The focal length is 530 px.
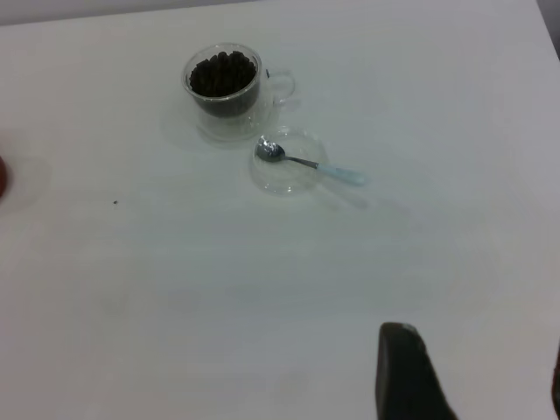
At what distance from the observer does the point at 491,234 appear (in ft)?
1.681

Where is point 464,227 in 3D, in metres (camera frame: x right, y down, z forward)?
(0.182, 0.012, 0.519)

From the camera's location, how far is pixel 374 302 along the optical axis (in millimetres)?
490

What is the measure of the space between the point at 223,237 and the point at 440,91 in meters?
0.300

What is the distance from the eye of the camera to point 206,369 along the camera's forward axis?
0.475 meters

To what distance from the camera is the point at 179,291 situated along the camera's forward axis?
0.518m

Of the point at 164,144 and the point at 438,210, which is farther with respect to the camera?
the point at 164,144

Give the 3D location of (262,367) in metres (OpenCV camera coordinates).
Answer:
(-0.012, 0.135, 0.470)

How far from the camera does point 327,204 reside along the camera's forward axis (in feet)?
1.808

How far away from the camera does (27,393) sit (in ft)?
1.587

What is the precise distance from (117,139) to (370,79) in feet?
1.007

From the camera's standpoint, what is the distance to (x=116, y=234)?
560mm

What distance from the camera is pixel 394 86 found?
0.624 m

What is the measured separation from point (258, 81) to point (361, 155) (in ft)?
0.450

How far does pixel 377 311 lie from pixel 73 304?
29.3cm

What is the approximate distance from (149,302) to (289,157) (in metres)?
0.213

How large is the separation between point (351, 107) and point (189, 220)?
227mm

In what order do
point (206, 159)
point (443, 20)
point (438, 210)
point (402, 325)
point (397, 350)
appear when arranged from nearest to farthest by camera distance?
point (397, 350), point (402, 325), point (438, 210), point (206, 159), point (443, 20)

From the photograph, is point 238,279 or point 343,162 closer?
point 238,279

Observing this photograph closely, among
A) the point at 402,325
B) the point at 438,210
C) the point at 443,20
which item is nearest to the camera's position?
the point at 402,325

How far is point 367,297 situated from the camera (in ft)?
1.617

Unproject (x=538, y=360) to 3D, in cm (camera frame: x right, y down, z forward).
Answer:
(21.9, 12.1, 44.8)

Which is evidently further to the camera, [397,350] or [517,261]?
[517,261]
